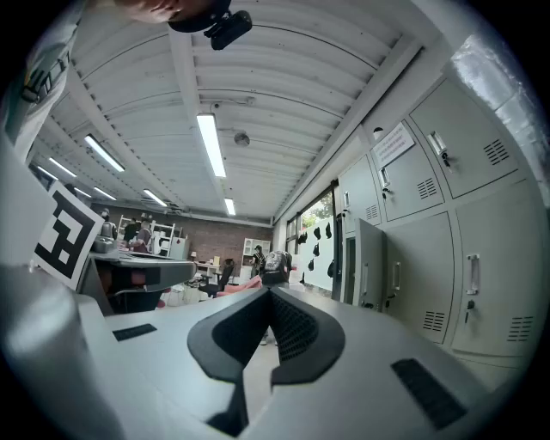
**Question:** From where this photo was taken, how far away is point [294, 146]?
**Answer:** roughly 1.85 metres

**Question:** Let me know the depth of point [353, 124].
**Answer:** roughly 1.14 metres

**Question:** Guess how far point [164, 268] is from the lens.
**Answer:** roughly 0.12 metres

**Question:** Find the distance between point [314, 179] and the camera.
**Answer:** roughly 2.24 metres

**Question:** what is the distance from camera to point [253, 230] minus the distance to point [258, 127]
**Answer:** roughly 3.65 metres

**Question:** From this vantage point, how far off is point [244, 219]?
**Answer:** roughly 5.12 metres

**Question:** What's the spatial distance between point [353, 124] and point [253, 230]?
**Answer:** roughly 4.65 metres

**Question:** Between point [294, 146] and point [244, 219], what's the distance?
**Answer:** roughly 3.75 metres

